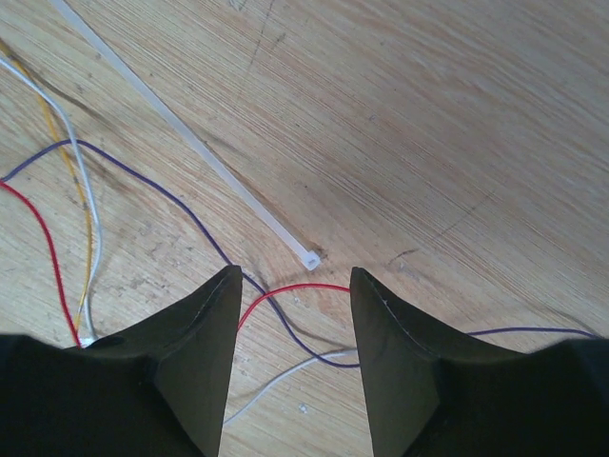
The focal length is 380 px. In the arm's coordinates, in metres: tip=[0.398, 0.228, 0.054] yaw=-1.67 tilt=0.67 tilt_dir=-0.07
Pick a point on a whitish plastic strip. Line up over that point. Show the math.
Whitish plastic strip: pixel (309, 259)
Where the gripper would land: (297, 251)
Gap right in the picture: about 0.005 m
Gap up in the picture: about -0.003 m
Picture right, in the arm's axes = (cos(yaw), sin(yaw)) = (cos(-1.67), sin(-1.67)) = (-0.099, -0.995)
Picture up, in the arm's axes = (-sin(yaw), cos(yaw)) = (0.995, -0.099)
Move = gap right * picture right + gap up * picture up = 0.005 * (-0.099, -0.995) + (-0.003) * (0.995, -0.099) = (-0.003, -0.005) m
Goal = tip + move = (0.398, 0.228) + (-0.003, -0.005) = (0.395, 0.223) m
Distance to move = sqrt((-0.003)^2 + (-0.005)^2) = 0.006 m
Lined up already (within 0.02 m)? 0.006 < 0.02, so yes
